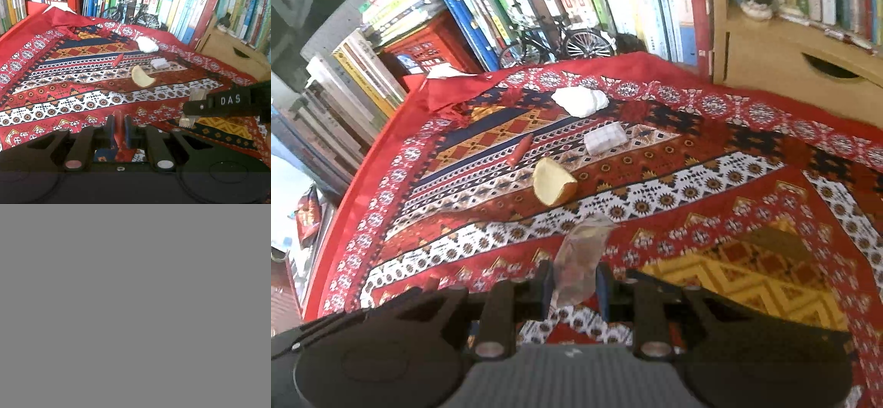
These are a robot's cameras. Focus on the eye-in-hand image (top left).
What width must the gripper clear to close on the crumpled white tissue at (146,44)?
Around 4.7 cm
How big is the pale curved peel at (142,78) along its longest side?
Around 5.0 cm
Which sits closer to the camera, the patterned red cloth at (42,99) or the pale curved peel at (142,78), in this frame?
The patterned red cloth
